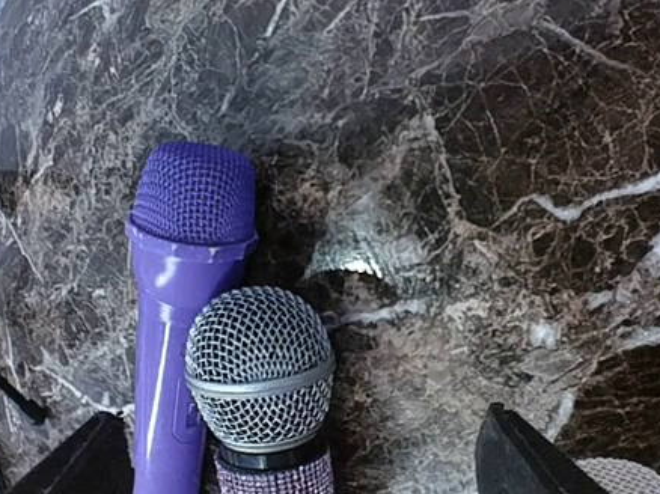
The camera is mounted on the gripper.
the microphone at (261, 362) distance along gripper axis:
1.9 inches
the microphone at (261, 362) sideways correction:
0.5 inches to the left
